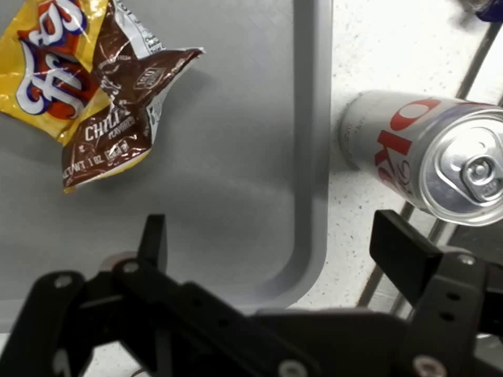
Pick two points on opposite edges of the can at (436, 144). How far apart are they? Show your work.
True size ≈ 5.5 cm
Edges: (427, 211), (443, 98)
Apparent size = √((443 - 427)² + (211 - 98)²) = 114 px
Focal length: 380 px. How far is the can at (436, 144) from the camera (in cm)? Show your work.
Depth = focal length × true size / apparent size = 380 × 5.5 / 114 = 18.3 cm
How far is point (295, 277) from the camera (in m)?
0.296
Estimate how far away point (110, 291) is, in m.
0.109
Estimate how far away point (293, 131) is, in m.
0.268
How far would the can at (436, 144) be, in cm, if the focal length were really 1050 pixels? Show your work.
Depth = focal length × true size / apparent size = 1050 × 5.5 / 114 = 50.7 cm
